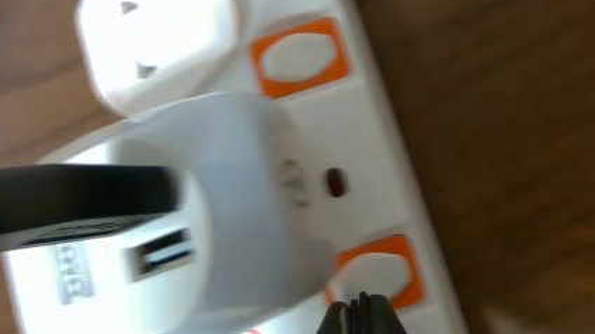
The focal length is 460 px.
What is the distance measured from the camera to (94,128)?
17.2 centimetres

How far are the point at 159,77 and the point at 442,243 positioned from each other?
0.281 feet

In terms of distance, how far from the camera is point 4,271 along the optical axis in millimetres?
192

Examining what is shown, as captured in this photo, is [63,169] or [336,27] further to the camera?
[336,27]

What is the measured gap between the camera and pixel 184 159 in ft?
0.267

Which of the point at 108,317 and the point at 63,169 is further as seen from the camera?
the point at 108,317

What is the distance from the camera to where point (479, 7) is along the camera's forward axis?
0.113 m

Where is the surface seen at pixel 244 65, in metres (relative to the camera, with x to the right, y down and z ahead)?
(-0.012, -0.025, 0.113)

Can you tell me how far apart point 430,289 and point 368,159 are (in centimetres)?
3.3

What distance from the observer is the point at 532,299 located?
107 millimetres

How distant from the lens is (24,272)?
0.320ft

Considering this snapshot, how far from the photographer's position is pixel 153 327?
0.084 metres

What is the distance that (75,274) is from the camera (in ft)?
0.302

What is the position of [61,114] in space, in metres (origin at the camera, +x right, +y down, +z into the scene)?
(-0.087, -0.020, 0.179)

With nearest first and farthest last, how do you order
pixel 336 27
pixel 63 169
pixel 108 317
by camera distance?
pixel 63 169
pixel 108 317
pixel 336 27

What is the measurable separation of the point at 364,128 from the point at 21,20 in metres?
0.156

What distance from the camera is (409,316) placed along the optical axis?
100mm

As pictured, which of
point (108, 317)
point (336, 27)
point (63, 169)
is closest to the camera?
point (63, 169)

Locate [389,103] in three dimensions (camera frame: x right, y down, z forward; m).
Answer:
(0.025, -0.017, 0.122)

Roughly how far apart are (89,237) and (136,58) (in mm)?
60

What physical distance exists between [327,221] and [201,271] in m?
0.031

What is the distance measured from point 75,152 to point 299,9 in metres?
0.059

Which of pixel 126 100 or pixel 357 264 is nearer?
pixel 357 264
